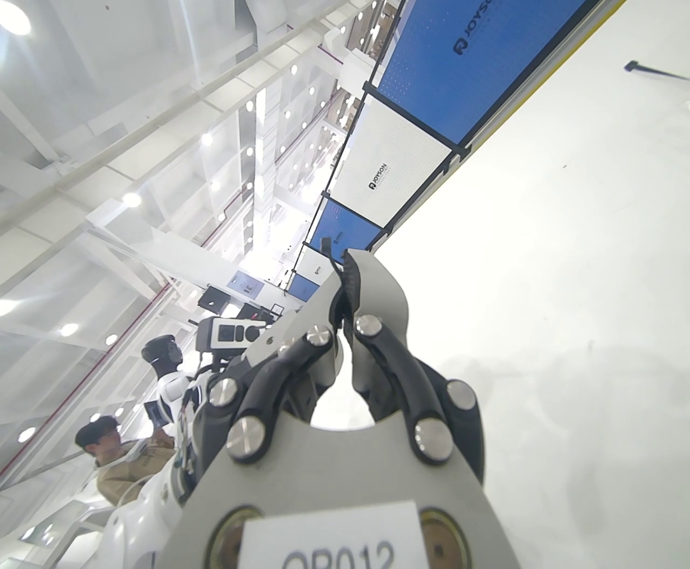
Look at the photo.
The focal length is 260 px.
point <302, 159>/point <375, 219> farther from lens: Point <302, 159>
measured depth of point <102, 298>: 22 ft
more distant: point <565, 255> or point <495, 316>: Point <495, 316>
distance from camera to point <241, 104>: 20 ft
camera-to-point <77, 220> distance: 16 ft
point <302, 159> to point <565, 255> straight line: 29 ft
